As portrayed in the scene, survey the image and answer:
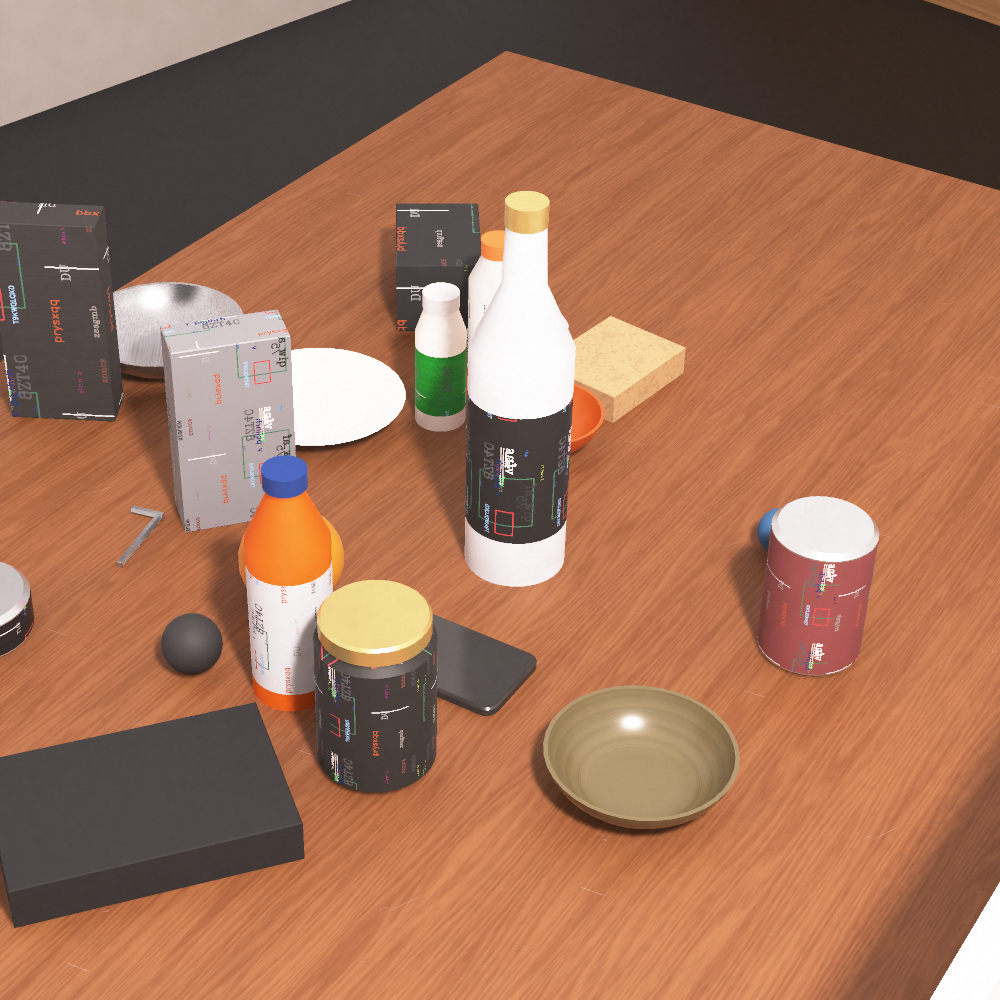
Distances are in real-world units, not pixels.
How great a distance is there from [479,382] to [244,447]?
211mm

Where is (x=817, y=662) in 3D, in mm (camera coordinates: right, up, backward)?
(223, -114, -1408)

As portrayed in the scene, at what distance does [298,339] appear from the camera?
5.811 feet

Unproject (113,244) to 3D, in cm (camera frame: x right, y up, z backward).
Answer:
(-73.0, 48.3, -378.6)

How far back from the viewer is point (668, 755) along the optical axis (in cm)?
134.5

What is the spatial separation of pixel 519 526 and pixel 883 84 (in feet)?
10.674

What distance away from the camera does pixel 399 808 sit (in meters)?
1.304

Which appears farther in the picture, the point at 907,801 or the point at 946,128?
the point at 946,128

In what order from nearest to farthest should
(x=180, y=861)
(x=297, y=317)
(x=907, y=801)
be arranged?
(x=180, y=861) → (x=907, y=801) → (x=297, y=317)

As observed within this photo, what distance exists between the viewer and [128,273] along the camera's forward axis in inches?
145.64

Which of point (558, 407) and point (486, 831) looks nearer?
point (486, 831)

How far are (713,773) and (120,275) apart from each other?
258.7 cm

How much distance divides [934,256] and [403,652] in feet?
2.914

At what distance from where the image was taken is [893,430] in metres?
1.677

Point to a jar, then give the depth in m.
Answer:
(375,686), 1.254 m

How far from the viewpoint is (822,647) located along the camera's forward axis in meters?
1.400

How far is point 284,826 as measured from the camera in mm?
1244

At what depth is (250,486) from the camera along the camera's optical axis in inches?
60.34
